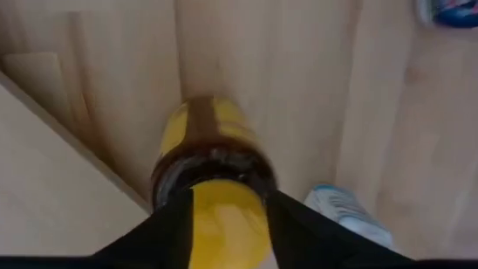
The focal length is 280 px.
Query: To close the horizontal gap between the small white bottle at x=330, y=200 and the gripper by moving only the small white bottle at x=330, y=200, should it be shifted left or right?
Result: Left.
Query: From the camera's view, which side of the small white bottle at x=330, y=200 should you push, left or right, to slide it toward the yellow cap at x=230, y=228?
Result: Right.
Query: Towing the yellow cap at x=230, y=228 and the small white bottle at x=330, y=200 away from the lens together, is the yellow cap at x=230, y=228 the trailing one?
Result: Yes.
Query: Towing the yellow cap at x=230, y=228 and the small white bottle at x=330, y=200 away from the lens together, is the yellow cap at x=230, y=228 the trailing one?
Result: Yes.
